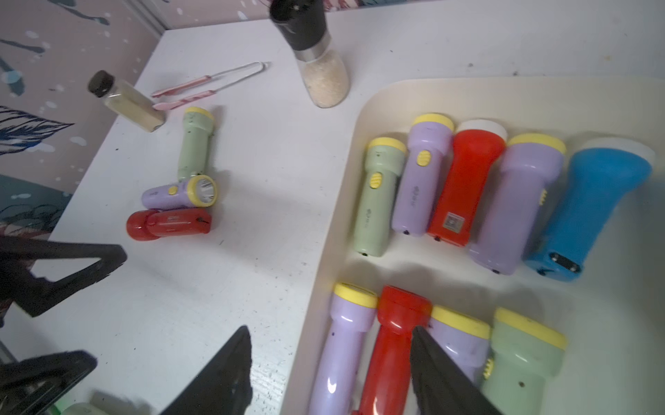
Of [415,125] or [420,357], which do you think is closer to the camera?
[420,357]

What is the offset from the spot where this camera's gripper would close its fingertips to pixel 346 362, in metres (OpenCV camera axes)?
(0.013, 0.083, 0.118)

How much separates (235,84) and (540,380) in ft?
1.792

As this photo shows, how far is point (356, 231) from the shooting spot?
245mm

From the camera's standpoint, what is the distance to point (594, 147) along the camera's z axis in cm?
19.8

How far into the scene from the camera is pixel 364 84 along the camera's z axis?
0.348 m

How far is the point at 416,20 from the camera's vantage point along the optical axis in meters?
0.355

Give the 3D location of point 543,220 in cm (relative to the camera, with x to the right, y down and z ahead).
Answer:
(20.7, 1.4, 22.7)

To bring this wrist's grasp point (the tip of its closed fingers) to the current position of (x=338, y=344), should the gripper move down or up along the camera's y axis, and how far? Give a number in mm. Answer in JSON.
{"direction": "down", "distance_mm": 70}

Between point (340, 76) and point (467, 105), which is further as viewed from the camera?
point (340, 76)

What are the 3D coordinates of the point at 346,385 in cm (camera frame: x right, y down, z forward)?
(1.4, 15.2, 21.1)

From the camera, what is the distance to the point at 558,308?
20.4cm

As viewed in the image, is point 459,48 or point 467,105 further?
point 459,48

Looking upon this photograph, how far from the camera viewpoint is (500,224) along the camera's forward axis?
0.208 meters

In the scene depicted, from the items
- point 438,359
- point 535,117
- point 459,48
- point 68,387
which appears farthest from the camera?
point 459,48

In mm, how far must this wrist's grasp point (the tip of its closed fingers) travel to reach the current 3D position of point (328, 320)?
151

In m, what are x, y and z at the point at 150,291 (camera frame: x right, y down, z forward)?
(-0.275, 0.123, 0.355)

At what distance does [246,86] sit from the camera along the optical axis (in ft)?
1.413

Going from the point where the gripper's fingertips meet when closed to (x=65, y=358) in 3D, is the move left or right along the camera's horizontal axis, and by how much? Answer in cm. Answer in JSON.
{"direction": "left", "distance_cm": 13.4}

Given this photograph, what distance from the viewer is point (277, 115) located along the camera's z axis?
1.261 ft

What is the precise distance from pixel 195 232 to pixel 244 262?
3.52 inches

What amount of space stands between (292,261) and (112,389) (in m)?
0.309

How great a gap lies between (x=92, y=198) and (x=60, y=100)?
0.728 ft

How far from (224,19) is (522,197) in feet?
2.222

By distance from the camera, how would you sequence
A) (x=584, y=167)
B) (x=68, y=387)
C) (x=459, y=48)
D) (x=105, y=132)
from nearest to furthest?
(x=68, y=387)
(x=584, y=167)
(x=459, y=48)
(x=105, y=132)

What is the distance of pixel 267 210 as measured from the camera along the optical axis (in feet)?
1.095

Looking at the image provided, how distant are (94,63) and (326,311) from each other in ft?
2.432
